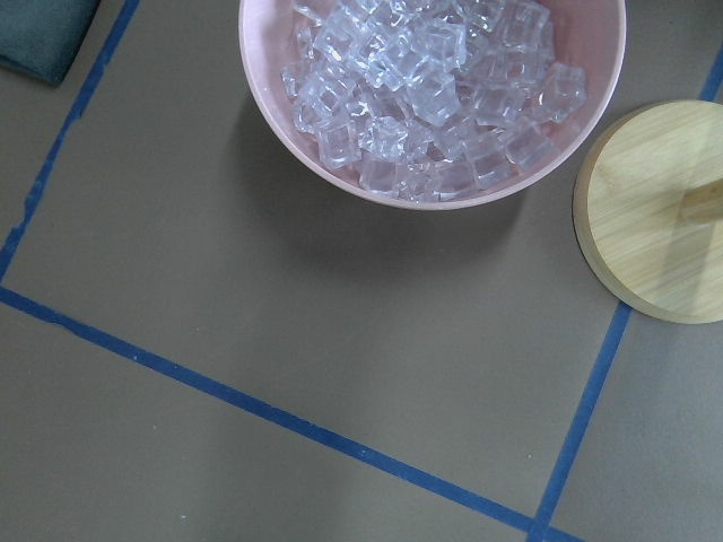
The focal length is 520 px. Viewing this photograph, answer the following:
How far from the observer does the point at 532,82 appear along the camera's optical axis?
0.31 meters

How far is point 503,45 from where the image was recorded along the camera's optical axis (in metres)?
0.31

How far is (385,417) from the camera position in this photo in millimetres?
348

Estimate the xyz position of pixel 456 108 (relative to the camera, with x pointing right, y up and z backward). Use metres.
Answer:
(0.055, 0.094, -0.307)

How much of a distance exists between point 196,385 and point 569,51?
1.039 feet

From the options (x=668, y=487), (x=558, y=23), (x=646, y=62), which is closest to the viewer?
(x=558, y=23)

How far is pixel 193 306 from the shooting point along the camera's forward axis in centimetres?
35.7

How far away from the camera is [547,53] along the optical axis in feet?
1.02

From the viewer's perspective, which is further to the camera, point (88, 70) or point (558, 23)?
point (88, 70)

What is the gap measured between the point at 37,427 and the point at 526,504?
33.0 centimetres

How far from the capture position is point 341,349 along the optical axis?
0.35 metres

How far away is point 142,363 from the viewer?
353 mm

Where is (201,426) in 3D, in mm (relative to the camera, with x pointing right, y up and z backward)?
(-108, -105, -349)

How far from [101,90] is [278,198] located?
0.492 feet

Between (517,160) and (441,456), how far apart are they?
195mm

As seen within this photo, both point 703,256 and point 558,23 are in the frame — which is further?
point 703,256

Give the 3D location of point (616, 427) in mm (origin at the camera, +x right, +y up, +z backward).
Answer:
(168, -105, -346)

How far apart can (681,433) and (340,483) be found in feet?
0.75

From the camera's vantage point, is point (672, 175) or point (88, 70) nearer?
point (672, 175)

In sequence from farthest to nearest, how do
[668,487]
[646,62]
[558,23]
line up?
[646,62] > [668,487] > [558,23]

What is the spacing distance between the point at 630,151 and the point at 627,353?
13.6 centimetres

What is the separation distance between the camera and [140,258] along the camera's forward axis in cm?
36.0

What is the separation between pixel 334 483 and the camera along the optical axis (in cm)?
34.5
